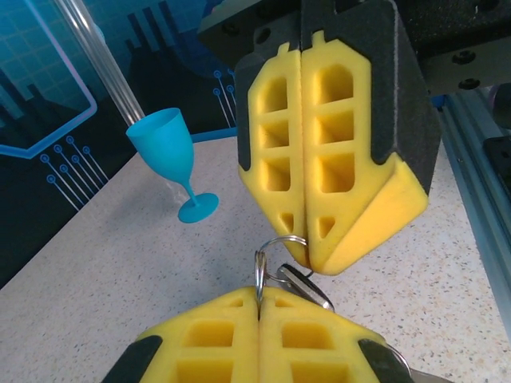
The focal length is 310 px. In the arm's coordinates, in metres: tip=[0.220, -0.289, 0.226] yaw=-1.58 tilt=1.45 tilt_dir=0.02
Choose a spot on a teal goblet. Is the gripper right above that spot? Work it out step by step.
Teal goblet: pixel (171, 155)
Going straight down, the gripper lands at: (259, 305)
Offset right in the picture ≈ -0.156 m
Offset up in the picture ≈ 0.332 m
Picture right, in the arm's axes = (cos(yaw), sin(yaw)) = (cos(-1.58), sin(-1.58)) = (-0.009, -1.000)
Picture up, in the arm's axes = (-sin(yaw), cos(yaw)) = (1.000, -0.009)
Move = offset right * picture right + offset up * picture up = -0.156 * (-0.009, -1.000) + 0.332 * (1.000, -0.009) = (0.333, 0.153) m
Goal = tip + move = (0.220, -0.289) + (0.333, 0.153) = (0.553, -0.136) m
Length of the move = sqrt(0.333^2 + 0.153^2) = 0.366 m
Lined up (within 0.02 m)? 0.366 >= 0.02, so no
